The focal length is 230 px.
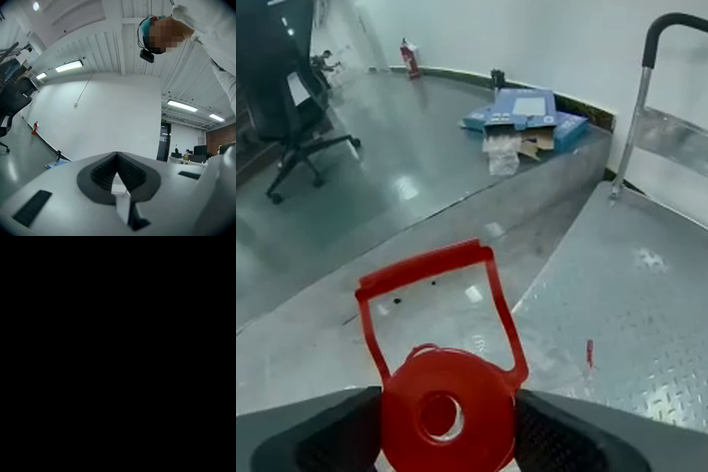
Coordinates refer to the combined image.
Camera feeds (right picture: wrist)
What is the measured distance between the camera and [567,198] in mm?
1141

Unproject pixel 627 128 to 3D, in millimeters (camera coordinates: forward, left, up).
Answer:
(926, -689, 500)

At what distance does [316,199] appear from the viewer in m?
1.03

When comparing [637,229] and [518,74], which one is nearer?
[637,229]

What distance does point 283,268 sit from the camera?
743 millimetres

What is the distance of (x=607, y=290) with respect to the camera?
617 mm

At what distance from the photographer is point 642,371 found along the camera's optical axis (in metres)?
0.45

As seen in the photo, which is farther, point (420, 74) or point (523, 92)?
point (420, 74)

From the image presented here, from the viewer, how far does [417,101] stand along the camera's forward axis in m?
1.70

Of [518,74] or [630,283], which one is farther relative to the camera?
[518,74]

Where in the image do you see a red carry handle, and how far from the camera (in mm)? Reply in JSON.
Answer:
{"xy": [424, 295], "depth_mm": 897}

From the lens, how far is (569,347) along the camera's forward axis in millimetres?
528

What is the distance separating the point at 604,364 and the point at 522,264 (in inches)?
20.11

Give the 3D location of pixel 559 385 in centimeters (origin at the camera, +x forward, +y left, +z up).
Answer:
(46.8, -21.9, -34.8)

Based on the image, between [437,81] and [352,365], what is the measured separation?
92.74 inches

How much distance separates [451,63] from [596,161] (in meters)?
1.59

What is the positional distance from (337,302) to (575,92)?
1.45 metres

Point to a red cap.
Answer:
[446, 419]

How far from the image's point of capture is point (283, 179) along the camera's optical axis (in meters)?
1.31
